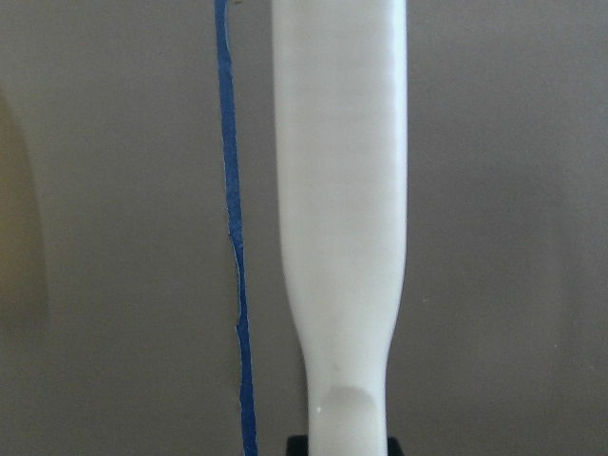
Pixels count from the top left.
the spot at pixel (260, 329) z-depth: 0.30 metres
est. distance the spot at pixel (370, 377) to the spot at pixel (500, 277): 0.20 metres
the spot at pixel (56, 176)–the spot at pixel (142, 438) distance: 0.20 metres
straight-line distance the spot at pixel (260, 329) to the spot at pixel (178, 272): 0.07 metres
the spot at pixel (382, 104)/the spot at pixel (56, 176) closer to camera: the spot at pixel (382, 104)
